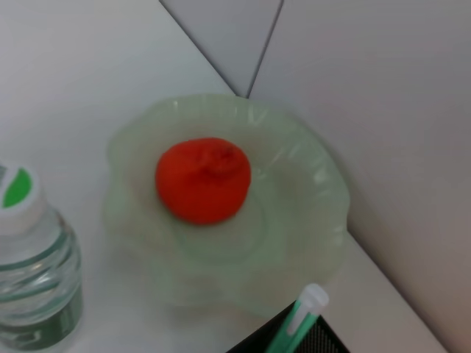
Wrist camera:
Can you estimate how far the art knife at (302, 317) is from the orange at (204, 179) (millimeters)? roughly 154 millimetres
Between the bottle at (29, 251) and the fruit plate at (309, 221), how far is it (millimeters)? roughly 260 millimetres
Between the orange at (204, 179) and the art knife at (302, 317), what's closest to the camera? the art knife
Checking: how far is the fruit plate at (309, 221) from my camera right now (millimeters)? roughly 418 millimetres
